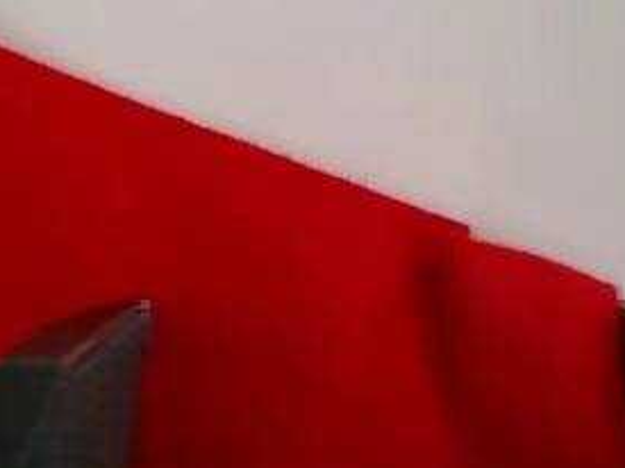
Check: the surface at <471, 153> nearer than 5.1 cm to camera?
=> No
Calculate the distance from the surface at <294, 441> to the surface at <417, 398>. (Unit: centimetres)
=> 1.4
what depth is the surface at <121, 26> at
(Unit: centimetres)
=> 10.9
